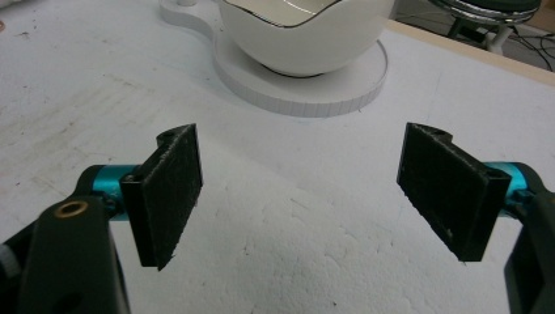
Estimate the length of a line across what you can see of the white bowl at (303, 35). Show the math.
True size ~ 10.5 cm
Edge pixels: (233, 38), (376, 38)
Size in pixels = 376 - 233 = 143 px
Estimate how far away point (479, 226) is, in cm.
7.7
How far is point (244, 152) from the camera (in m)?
0.204
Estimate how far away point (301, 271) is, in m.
0.155
